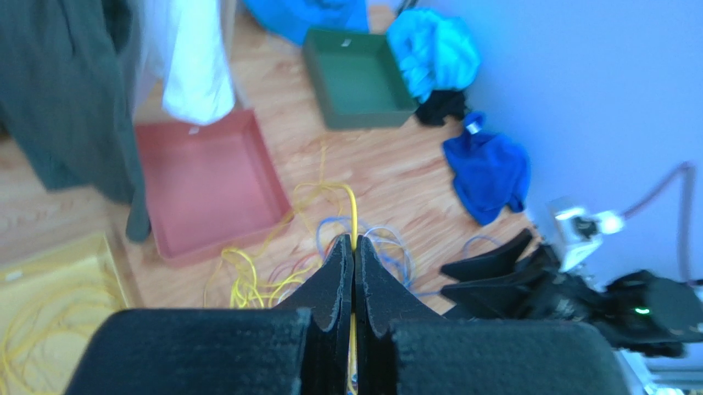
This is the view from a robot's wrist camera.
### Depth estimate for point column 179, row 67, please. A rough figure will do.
321mm

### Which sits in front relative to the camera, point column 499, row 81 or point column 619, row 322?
Point column 619, row 322

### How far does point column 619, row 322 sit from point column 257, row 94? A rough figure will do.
626mm

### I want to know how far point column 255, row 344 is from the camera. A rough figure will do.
31mm

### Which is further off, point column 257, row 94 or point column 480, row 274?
Point column 257, row 94

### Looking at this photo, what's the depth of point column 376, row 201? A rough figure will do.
654mm

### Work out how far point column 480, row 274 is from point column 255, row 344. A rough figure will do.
459mm

